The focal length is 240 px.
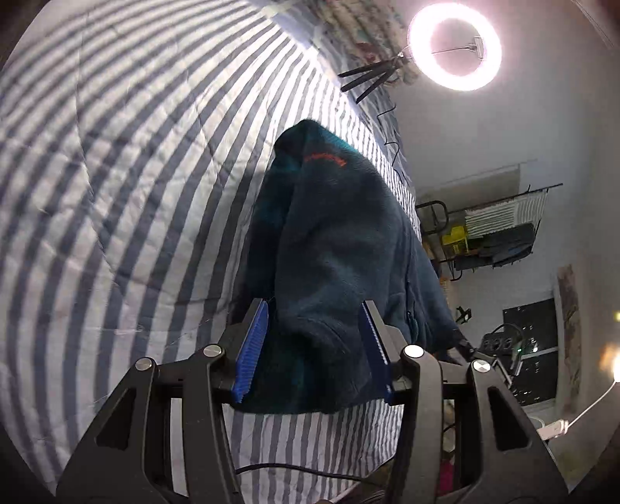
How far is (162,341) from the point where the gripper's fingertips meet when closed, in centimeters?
11.2

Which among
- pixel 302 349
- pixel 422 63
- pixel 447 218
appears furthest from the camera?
pixel 447 218

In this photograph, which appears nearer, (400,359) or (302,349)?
(400,359)

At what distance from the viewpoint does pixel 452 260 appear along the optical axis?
8.436ft

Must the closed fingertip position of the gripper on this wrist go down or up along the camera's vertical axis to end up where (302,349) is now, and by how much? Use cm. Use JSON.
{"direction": "down", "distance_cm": 2.8}

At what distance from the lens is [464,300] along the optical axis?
2989 millimetres

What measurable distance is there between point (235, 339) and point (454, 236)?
264.5 centimetres

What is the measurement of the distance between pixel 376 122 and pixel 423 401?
2.744 ft

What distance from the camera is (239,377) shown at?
0.219 ft

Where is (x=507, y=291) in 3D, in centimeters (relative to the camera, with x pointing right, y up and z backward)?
(293.6, -67.4, -262.9)

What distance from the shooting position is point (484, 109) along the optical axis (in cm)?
128.8

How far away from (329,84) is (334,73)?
11.2 centimetres

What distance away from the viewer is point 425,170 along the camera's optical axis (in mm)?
1987

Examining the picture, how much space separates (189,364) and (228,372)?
13 mm

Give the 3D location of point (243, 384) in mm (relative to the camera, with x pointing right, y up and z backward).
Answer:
(-23, -47, -69)

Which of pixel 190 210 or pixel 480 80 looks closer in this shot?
pixel 190 210

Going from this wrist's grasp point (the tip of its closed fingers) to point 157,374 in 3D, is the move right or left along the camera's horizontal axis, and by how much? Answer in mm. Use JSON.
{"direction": "left", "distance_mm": 51}

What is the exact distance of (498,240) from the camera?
2009 millimetres

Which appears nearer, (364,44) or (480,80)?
(480,80)

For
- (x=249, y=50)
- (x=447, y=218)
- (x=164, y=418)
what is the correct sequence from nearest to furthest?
(x=164, y=418)
(x=249, y=50)
(x=447, y=218)

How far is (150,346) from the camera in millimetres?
129

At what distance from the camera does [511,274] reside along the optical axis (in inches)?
103.12

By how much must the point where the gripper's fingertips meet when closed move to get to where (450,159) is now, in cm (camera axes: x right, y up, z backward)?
(126.6, 83.6, -168.3)

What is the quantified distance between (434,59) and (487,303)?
3.546 metres

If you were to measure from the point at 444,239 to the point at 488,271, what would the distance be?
140.8cm

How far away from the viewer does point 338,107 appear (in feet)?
1.464

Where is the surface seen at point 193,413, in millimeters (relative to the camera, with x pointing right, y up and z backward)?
(-30, -43, -45)
